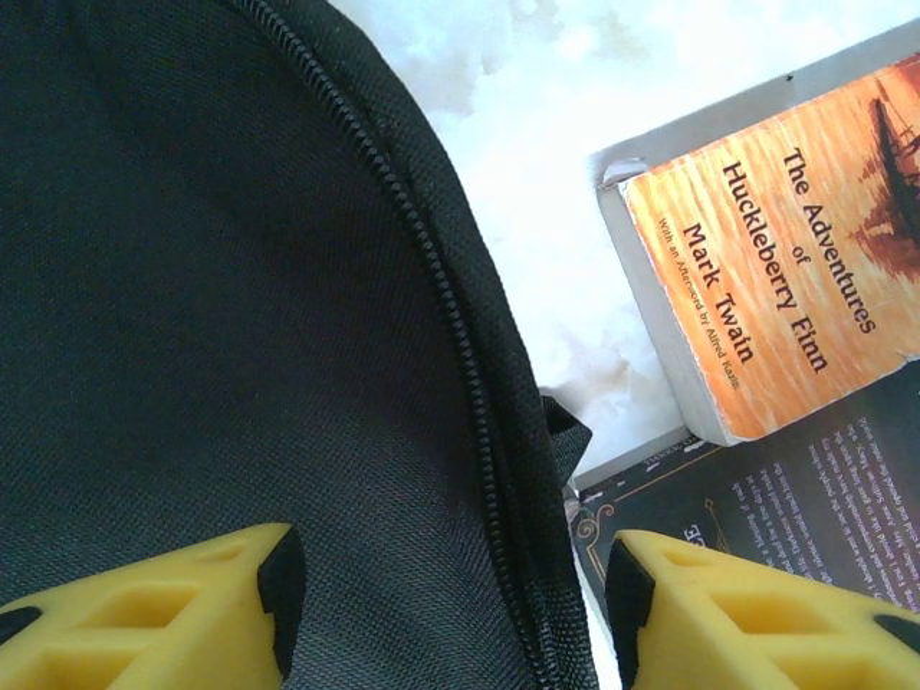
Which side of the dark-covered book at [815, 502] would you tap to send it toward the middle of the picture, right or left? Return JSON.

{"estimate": "right"}

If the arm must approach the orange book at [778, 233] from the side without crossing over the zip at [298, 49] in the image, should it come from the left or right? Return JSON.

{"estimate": "right"}

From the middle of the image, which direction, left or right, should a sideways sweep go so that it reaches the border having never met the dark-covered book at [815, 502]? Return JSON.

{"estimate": "left"}

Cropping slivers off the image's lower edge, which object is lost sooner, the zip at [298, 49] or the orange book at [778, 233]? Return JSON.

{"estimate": "the orange book"}

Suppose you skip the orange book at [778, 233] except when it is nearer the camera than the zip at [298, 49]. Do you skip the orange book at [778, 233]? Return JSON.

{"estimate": "yes"}

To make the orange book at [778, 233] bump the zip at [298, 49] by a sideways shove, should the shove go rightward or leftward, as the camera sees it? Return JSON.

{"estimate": "leftward"}

